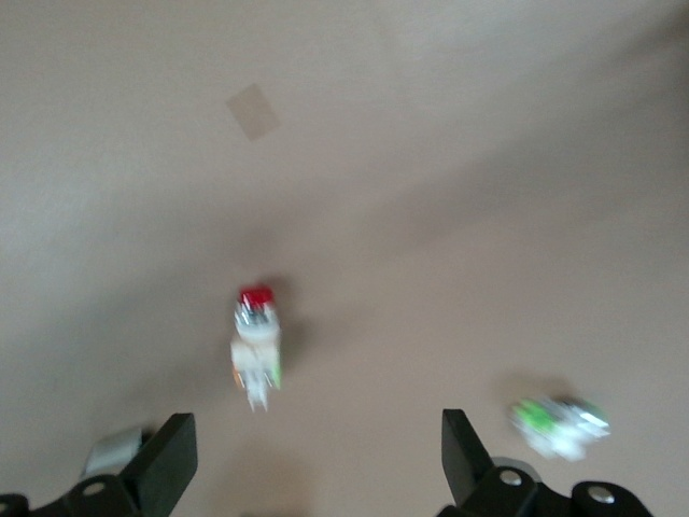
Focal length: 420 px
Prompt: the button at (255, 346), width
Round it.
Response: 3 cm.

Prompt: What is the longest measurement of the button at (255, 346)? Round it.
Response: 9 cm.

